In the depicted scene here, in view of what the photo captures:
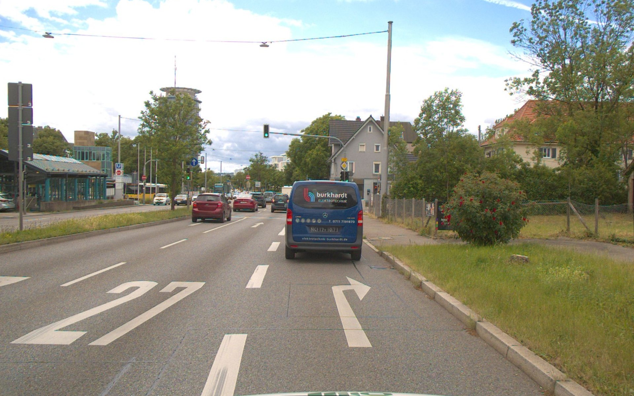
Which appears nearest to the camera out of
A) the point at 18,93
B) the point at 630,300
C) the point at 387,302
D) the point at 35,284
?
the point at 630,300

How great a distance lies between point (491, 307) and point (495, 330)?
99 centimetres

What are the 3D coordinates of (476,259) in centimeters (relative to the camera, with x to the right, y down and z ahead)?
(303, 120, 1045)

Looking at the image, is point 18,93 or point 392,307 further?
point 18,93

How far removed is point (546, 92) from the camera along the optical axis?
38.0 meters

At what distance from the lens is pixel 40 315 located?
21.4ft

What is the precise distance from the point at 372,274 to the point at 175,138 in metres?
24.8

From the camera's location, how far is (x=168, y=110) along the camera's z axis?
32.4m

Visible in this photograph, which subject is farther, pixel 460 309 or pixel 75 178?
pixel 75 178

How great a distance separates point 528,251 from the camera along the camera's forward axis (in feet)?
36.4

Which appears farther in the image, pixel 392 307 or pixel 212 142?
pixel 212 142

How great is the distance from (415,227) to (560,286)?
1484 centimetres

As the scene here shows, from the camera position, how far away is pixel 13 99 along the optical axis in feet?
47.1

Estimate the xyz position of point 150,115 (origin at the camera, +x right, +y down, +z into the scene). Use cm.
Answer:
(-1045, -463, 3241)

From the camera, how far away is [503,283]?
7618mm

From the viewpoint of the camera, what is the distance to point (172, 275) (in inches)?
399

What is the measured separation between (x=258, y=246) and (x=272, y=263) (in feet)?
12.8

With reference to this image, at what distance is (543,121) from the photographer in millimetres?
37458

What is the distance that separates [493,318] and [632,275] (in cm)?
366

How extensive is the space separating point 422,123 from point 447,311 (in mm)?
25438

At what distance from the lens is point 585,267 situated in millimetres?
9282

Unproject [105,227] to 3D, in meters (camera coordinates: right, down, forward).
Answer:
(-7.84, 1.11, 19.29)

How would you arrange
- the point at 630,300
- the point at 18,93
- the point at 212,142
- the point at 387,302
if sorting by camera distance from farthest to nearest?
the point at 212,142, the point at 18,93, the point at 387,302, the point at 630,300
